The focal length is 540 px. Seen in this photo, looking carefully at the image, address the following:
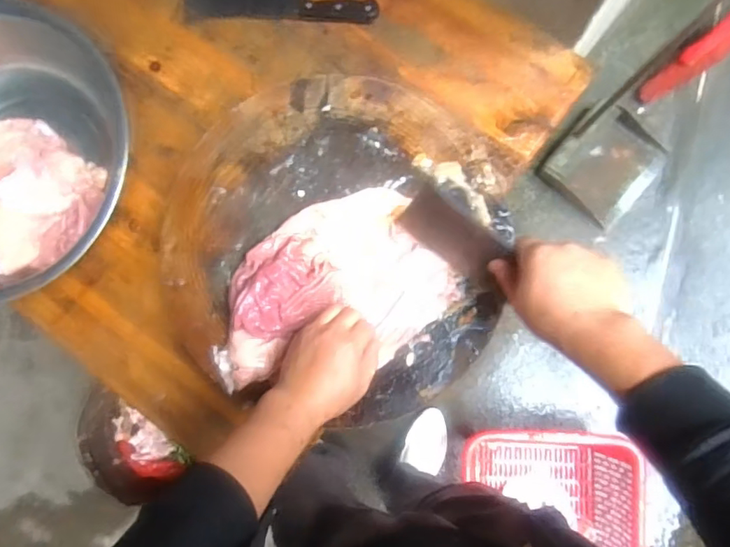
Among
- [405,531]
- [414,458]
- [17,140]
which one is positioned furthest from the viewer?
[414,458]

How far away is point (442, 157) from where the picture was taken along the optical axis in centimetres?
64.9

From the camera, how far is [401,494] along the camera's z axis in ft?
3.626

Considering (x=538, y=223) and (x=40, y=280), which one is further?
(x=538, y=223)

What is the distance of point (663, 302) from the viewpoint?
1.295 m

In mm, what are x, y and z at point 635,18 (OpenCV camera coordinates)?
(637, -602, 1350)

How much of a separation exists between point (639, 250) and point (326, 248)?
97.3 cm

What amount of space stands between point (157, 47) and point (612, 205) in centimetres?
105.9

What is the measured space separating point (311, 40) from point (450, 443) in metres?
0.937

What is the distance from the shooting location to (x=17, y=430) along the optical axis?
4.417 feet

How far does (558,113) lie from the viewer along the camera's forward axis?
737mm

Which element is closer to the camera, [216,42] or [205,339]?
[205,339]

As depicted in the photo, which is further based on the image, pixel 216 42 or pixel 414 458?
pixel 414 458

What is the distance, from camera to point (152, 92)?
753mm

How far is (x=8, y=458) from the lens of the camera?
133.0cm

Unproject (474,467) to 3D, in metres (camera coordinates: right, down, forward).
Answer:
(0.253, 0.459, 1.276)

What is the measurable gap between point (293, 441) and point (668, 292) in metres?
1.115

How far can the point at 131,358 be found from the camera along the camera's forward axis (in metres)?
0.718

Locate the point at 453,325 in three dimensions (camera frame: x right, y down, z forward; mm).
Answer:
(99, 61, 629)

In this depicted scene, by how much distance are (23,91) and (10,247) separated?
22.8 cm

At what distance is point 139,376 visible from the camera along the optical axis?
0.713 metres

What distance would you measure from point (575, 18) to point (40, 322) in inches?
31.90

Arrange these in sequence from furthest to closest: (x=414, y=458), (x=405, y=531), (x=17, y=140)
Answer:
(x=414, y=458) > (x=17, y=140) > (x=405, y=531)
